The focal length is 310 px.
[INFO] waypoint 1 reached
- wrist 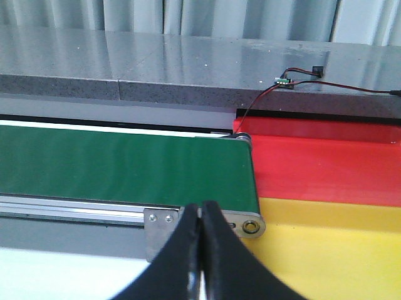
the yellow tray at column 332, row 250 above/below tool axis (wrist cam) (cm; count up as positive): -15.8
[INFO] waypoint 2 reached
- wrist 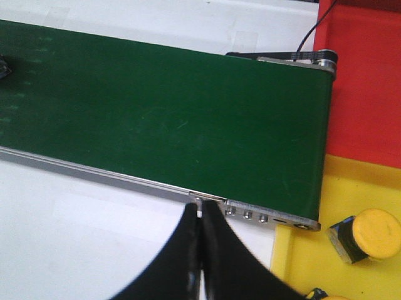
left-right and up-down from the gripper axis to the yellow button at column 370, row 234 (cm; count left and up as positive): [-13.0, -8.1]
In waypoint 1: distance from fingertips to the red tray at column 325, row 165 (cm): 43.4
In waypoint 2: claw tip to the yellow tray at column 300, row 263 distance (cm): 23.1
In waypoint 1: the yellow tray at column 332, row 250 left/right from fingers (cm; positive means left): -14.1
